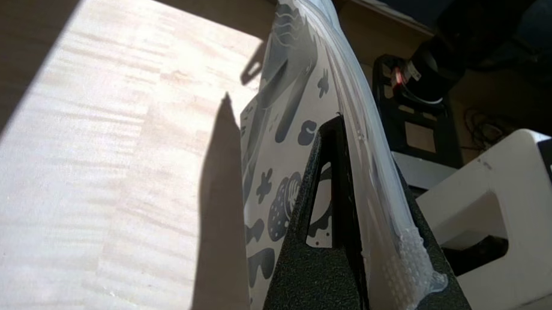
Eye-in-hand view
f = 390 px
**camera to point 528,288 distance pls
[meters] Just the number.**
0.280

**So which is further, point 450,181 or point 93,216?**
point 450,181

**Quick one: point 133,77 or point 111,258, which is farther out from the camera?**
point 133,77

**Is point 63,15 located more distant from the camera compared to point 12,265? Write 1 for yes and 0 for no.**
1

